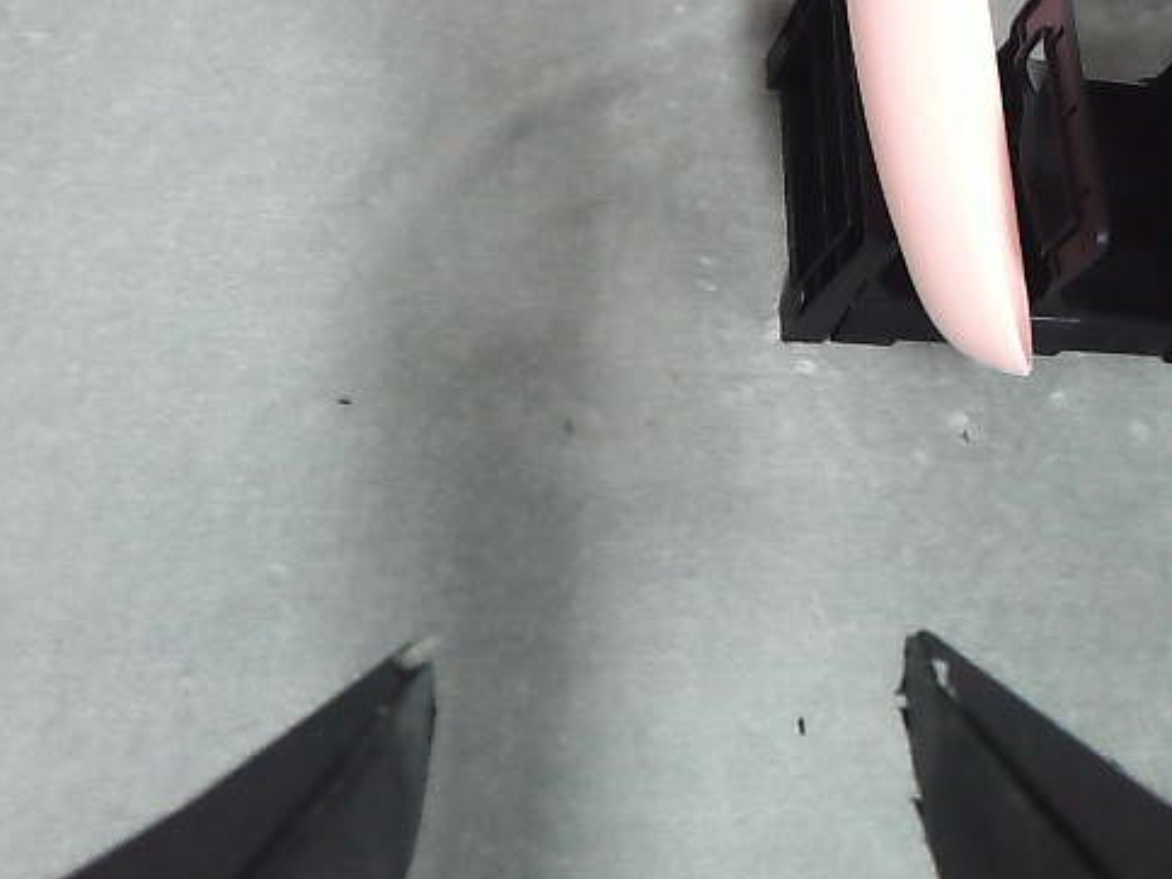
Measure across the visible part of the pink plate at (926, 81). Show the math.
Actual span ~ 3.4 cm
Edge pixels: (864, 110), (998, 90)
Apparent span = sqrt((998 - 864)**2 + (110 - 90)**2) = 135 px
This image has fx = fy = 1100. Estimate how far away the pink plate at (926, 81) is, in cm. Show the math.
Depth = focal length * actual span / apparent span = 1100 * 3.4 / 135 = 27.7 cm
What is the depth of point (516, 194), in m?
0.392
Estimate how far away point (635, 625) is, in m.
0.352
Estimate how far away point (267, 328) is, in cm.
35.7
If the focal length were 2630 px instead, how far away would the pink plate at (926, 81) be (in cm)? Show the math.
Depth = focal length * actual span / apparent span = 2630 * 3.4 / 135 = 66.2 cm
